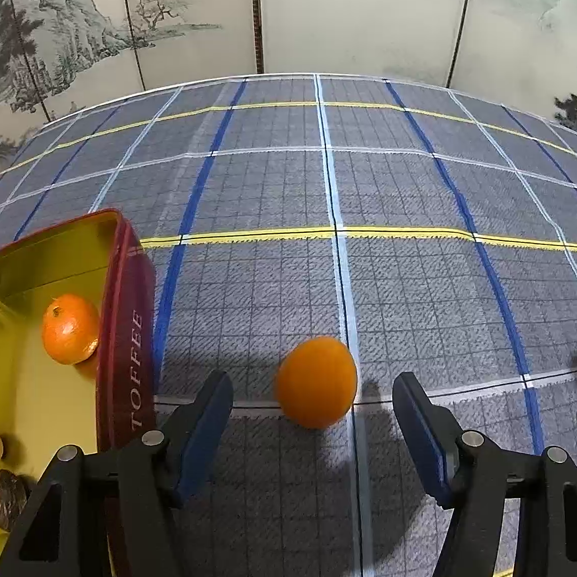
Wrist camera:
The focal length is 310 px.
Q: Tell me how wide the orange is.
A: Approx. 0.036 metres.
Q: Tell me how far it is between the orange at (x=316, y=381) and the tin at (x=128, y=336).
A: Approx. 0.088 metres.
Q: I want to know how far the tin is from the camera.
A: Approx. 0.125 metres.
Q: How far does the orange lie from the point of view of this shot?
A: Approx. 0.118 metres.
